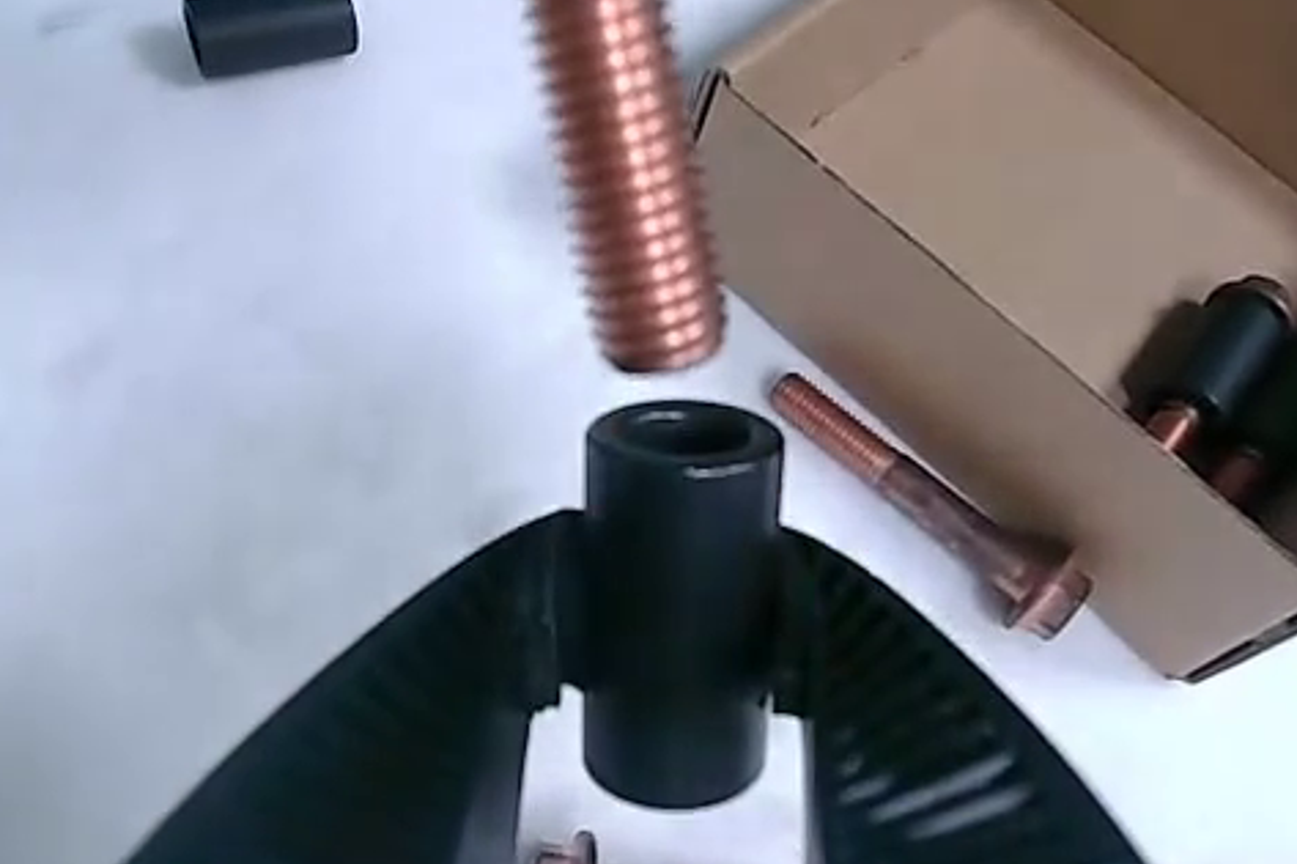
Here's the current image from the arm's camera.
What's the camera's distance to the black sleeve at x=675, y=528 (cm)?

About 11.5 cm.

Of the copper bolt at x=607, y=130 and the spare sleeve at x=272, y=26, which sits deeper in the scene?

The spare sleeve is farther.

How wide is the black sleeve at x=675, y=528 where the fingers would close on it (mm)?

It's about 20 mm across.

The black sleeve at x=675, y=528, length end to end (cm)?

Roughly 4.1 cm.

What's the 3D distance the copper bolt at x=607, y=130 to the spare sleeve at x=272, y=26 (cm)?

I'd say 20.6 cm.

